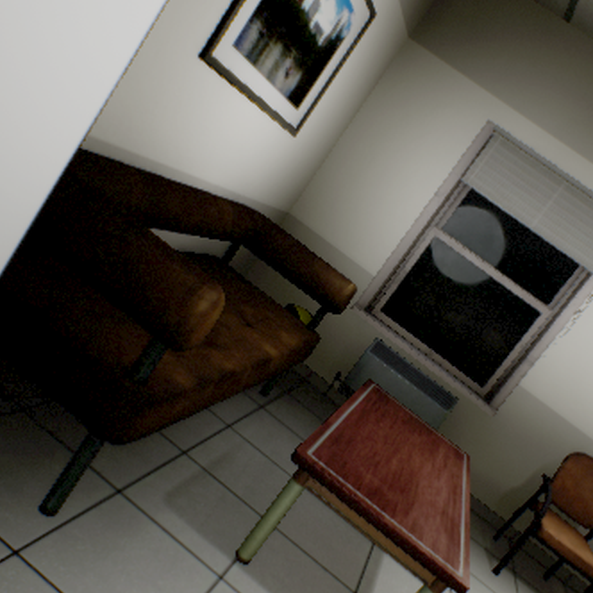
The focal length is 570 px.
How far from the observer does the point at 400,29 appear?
4.09 m

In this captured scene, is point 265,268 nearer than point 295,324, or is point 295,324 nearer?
point 295,324

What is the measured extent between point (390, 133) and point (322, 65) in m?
1.09

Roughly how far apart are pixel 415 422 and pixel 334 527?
0.84 meters

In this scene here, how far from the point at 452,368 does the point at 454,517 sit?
2044 mm

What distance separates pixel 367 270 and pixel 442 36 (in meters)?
1.83

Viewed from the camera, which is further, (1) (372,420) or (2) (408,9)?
(2) (408,9)

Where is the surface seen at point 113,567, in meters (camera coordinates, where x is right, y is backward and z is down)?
(-0.57, -1.90, 0.88)

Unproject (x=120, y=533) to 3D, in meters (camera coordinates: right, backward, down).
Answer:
(-0.59, -2.05, 0.82)

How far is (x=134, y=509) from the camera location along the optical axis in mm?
2191

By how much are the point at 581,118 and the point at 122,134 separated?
3200 mm

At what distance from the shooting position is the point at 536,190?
401 centimetres

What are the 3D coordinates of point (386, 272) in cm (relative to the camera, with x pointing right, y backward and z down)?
(72, -438, -18)

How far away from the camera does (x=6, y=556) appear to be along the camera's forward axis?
5.68ft

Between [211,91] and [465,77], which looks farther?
[465,77]

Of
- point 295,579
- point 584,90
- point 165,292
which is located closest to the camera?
point 165,292

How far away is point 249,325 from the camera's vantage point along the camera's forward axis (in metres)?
3.12

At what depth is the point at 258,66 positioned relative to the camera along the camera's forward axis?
9.54ft

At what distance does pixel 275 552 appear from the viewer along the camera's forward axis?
7.97 ft

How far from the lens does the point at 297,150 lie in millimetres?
3979

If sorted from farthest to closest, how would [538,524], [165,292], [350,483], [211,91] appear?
1. [538,524]
2. [211,91]
3. [350,483]
4. [165,292]

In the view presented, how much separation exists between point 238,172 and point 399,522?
7.31 ft

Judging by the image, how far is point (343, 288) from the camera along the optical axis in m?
3.62
